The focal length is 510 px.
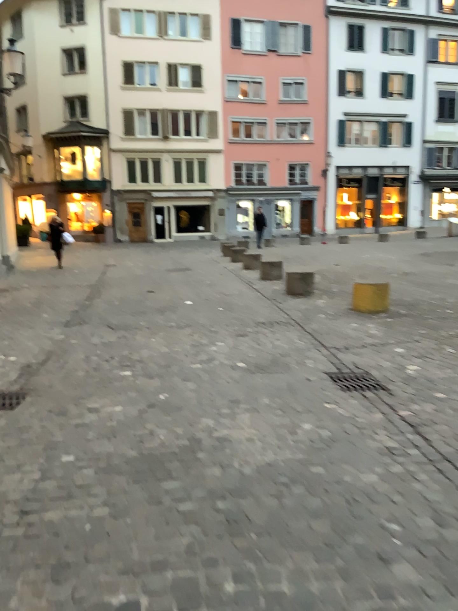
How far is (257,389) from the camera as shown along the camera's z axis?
4.14 m

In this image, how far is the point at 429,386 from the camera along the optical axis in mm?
4137

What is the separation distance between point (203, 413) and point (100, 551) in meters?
1.58

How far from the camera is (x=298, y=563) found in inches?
77.1

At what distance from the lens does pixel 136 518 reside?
231cm

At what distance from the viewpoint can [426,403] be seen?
149 inches

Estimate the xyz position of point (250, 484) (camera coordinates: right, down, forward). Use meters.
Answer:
(0.11, 0.94, 2.57)

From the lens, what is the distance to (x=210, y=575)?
74.7 inches

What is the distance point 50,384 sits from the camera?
447cm

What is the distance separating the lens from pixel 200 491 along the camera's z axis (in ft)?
8.25

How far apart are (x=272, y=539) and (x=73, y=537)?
0.85 m

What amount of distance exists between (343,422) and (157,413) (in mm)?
1299

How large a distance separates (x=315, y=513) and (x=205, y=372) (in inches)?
94.4

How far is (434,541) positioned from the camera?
210 centimetres

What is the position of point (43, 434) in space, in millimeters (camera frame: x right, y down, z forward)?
(-1218, 892, 3348)

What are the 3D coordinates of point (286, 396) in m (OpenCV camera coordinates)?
(0.45, 0.76, 3.96)

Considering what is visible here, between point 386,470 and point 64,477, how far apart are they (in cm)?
173
